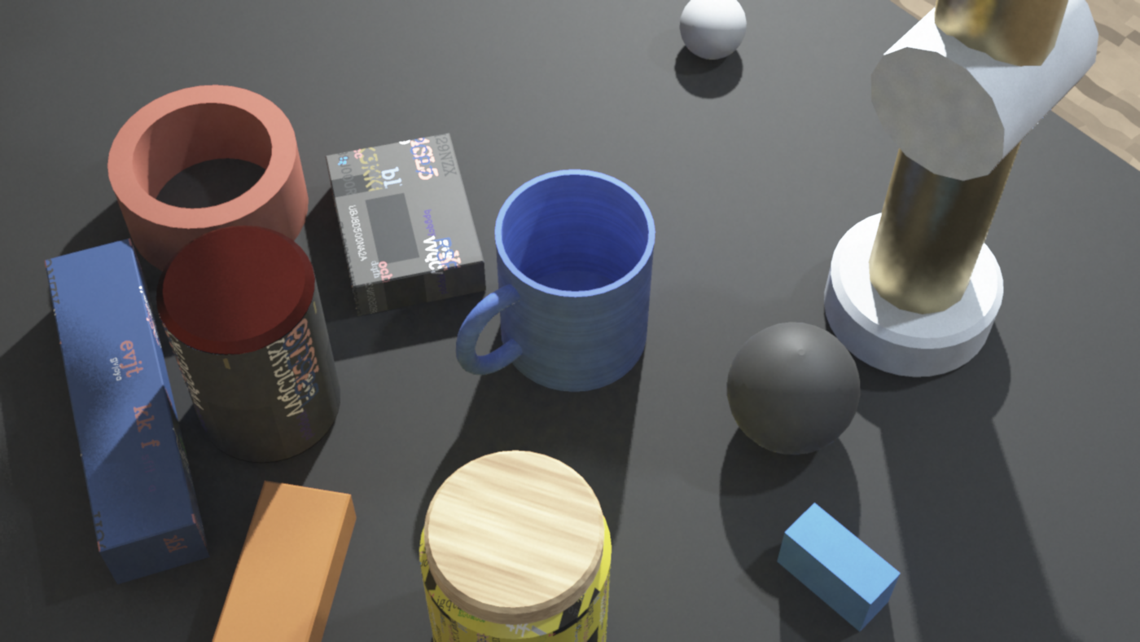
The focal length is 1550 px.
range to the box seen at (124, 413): 768mm
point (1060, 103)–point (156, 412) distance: 1673mm
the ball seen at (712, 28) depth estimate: 924mm
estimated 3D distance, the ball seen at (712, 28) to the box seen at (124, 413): 408mm
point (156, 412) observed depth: 768mm
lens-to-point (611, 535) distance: 772mm
